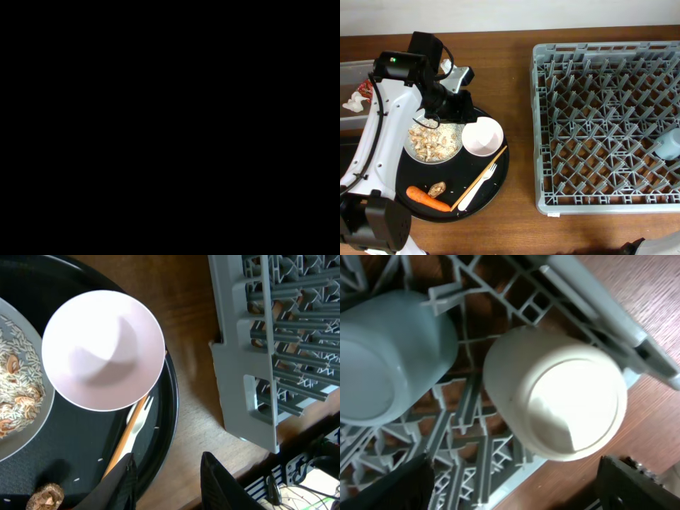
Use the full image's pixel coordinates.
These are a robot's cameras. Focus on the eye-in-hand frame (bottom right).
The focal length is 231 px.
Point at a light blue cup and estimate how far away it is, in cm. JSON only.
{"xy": [369, 361], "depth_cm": 11.1}
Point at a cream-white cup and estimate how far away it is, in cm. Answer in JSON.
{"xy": [560, 396], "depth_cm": 10.7}
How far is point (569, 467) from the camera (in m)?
0.296
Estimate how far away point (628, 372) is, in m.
0.204
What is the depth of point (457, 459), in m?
0.259
